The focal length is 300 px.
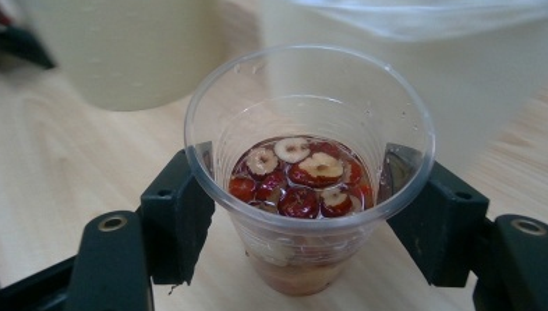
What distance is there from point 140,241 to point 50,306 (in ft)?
0.073

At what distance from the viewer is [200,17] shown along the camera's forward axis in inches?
8.43

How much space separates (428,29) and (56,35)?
0.211 m

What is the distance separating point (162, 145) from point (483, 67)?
0.183 m

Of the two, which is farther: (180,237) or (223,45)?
(223,45)

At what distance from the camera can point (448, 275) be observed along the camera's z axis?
0.074m

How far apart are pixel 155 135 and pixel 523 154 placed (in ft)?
0.794

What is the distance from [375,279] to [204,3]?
0.204 meters

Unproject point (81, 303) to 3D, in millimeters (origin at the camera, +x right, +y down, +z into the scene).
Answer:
(-30, 23, 46)

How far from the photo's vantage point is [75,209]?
0.177 meters

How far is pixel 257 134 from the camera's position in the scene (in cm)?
10.9

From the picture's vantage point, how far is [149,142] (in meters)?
0.210

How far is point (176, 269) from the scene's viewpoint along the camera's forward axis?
0.072m

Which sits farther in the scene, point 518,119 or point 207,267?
point 518,119

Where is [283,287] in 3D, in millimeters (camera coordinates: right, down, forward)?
(4, 53, 121)

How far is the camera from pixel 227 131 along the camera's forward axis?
0.317 ft

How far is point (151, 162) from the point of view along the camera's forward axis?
0.651ft

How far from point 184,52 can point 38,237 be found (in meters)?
0.149

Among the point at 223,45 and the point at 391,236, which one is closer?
the point at 391,236

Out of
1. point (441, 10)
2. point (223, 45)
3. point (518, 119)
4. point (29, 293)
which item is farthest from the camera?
point (223, 45)

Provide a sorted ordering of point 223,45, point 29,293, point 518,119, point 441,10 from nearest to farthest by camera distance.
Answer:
1. point 29,293
2. point 441,10
3. point 518,119
4. point 223,45

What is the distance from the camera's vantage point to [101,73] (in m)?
0.205

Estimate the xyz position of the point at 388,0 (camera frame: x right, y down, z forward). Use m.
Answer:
(0.039, -0.053, 0.103)
